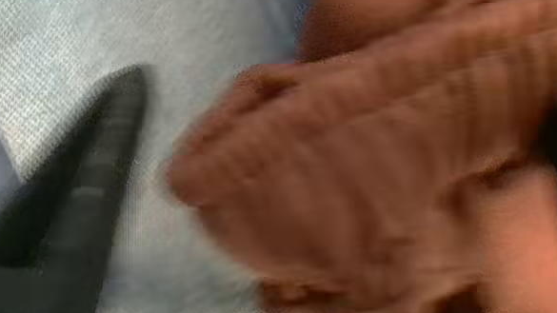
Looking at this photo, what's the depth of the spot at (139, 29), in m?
Approx. 0.149 m.
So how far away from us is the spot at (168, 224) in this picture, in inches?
Approx. 6.4 in.
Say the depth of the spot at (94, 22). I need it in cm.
Approx. 14.3 cm.
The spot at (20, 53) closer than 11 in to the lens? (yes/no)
Yes.
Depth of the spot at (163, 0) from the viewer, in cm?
Approx. 15.0 cm.
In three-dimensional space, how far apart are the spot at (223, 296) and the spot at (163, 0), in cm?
Approx. 8.0 cm.
